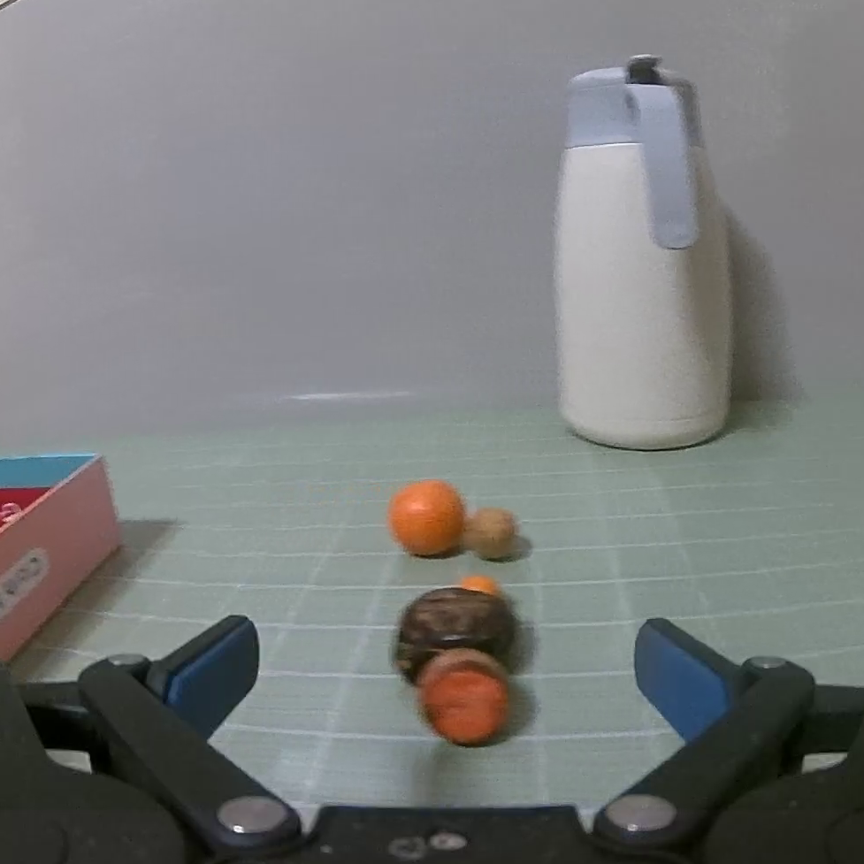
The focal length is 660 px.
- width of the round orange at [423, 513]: 39 millimetres
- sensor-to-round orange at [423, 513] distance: 330 millimetres
